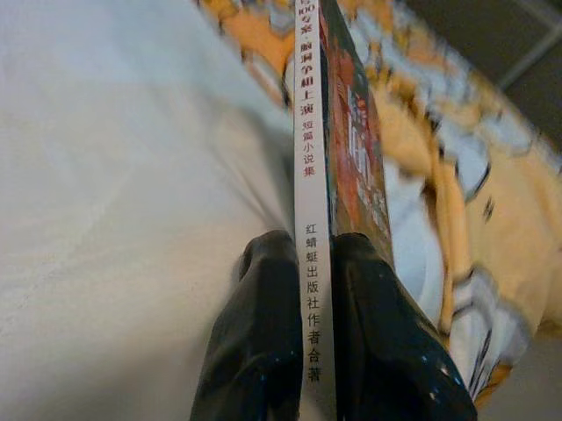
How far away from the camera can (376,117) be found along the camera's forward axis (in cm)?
23.1

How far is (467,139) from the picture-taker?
40.2 centimetres

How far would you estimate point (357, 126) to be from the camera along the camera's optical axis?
163 millimetres

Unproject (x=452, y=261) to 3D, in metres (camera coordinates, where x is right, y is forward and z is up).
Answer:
(0.150, 0.316, -0.044)

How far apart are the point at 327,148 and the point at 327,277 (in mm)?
39

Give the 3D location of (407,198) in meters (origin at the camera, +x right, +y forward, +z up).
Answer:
(0.123, 0.358, 0.013)

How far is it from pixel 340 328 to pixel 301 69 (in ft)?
0.26

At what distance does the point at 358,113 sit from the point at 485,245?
25.9 cm

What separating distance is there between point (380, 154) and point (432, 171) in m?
0.16

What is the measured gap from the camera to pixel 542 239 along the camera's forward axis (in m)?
0.40

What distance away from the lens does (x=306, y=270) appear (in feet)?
0.27

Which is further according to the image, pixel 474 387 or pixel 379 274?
pixel 474 387

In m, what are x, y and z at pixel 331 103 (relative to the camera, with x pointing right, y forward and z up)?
(0.016, 0.121, 0.037)

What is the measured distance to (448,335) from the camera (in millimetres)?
295

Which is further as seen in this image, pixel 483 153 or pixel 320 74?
pixel 483 153

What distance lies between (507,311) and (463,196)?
4.98 inches

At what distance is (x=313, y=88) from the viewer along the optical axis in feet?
0.35

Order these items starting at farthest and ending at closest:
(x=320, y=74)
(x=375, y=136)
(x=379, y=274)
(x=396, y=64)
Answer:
(x=396, y=64) > (x=375, y=136) > (x=320, y=74) > (x=379, y=274)

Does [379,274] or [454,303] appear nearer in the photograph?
[379,274]

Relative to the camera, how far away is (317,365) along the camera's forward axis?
74 mm

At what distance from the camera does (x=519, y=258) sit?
38.4cm

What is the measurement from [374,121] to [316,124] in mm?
135

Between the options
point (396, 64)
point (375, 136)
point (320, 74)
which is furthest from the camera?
point (396, 64)
